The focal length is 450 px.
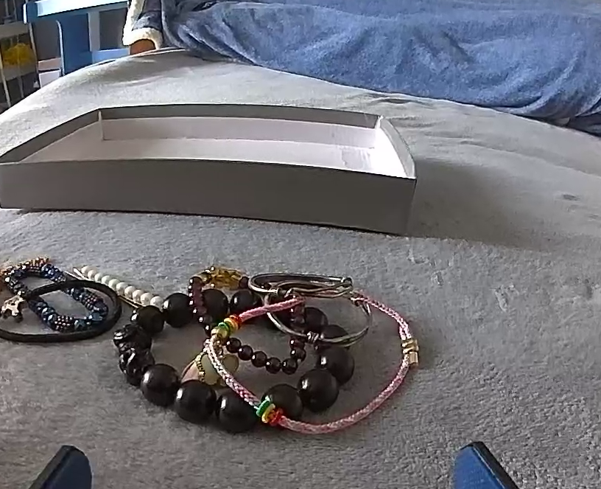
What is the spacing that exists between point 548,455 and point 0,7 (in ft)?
8.23

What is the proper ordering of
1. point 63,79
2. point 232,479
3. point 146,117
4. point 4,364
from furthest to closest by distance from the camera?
point 63,79 > point 146,117 > point 4,364 > point 232,479

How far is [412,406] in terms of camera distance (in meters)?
0.15

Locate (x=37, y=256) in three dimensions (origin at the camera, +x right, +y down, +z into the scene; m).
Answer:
(-0.151, 0.002, 0.232)

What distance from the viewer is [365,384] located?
0.524ft

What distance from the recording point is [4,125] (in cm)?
51.3

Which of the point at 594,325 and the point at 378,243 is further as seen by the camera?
the point at 378,243

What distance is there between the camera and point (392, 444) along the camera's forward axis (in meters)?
0.14

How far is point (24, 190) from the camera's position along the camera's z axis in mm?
277

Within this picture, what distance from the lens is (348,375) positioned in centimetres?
16.0

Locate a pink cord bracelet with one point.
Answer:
(348,418)

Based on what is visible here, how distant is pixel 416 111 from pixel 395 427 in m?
0.63

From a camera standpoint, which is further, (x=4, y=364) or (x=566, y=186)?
(x=566, y=186)

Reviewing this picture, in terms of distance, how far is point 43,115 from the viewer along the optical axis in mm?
561

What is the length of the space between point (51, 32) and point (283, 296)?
231.5 cm

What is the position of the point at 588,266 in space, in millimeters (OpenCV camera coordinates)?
(202, 6, 272)

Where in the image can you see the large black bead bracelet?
[200, 392]

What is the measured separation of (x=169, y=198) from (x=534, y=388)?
226mm

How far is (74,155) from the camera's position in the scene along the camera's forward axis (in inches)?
15.13
